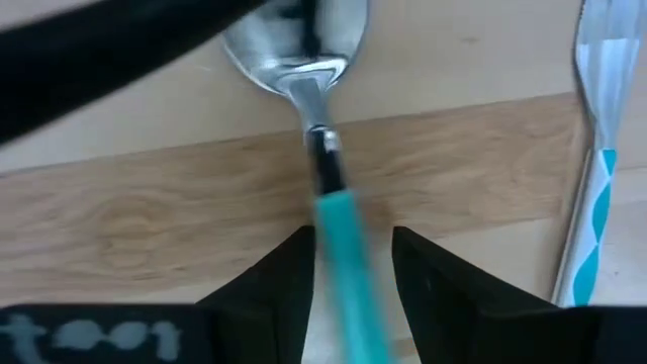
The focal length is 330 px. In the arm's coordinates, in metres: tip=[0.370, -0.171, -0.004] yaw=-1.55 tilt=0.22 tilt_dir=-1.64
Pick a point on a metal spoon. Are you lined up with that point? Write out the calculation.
Metal spoon: pixel (322, 173)
Spot straight below the gripper: (356, 241)
Error right in the picture ≈ -0.011 m
Error up in the picture ≈ 0.025 m
Picture right, in the arm's axes = (cos(yaw), sin(yaw)) = (cos(-1.55), sin(-1.55)) = (0.021, -1.000)
Picture up, in the arm's axes = (-sin(yaw), cos(yaw)) = (1.000, 0.021)
Move = error right × picture right + error up × picture up = -0.011 × (0.021, -1.000) + 0.025 × (1.000, 0.021) = (0.025, 0.012) m
Goal = tip + move = (0.370, -0.171) + (0.025, 0.012) = (0.395, -0.159) m
Distance to move = √(0.025² + 0.012²) = 0.028 m
Lined up (within 0.02 m)? 0.028 ≥ 0.02, so no
